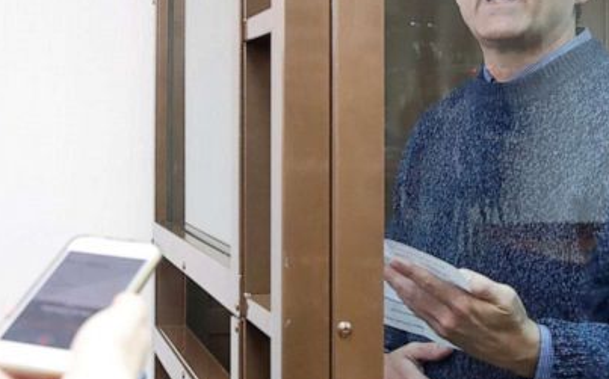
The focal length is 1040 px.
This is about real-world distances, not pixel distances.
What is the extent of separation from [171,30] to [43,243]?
40 centimetres

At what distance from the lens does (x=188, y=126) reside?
4.96ft

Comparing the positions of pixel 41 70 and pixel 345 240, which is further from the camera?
pixel 41 70

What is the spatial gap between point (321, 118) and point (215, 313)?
20.9 inches

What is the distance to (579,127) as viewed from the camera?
887 mm

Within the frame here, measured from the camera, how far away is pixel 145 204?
1.71 meters

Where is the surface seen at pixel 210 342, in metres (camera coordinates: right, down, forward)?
(-0.13, 0.21, 1.43)

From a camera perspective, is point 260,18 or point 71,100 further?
point 71,100

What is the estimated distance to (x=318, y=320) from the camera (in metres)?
0.90

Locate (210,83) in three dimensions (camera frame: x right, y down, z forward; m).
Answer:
(-0.12, -0.13, 1.32)

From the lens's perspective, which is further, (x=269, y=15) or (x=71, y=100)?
(x=71, y=100)

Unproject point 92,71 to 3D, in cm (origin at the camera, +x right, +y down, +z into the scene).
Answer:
(-34, -19, 168)

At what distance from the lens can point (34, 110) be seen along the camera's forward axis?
1.66 m

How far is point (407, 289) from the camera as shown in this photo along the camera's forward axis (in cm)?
93

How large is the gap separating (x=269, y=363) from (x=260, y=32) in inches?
12.9

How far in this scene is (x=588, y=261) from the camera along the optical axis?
2.90ft

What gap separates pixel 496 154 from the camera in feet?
2.99

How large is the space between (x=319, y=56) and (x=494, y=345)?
11.7 inches

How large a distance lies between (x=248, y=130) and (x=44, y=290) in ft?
1.47

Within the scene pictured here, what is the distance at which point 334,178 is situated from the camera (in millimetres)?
902

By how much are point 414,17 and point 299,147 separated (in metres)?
0.15
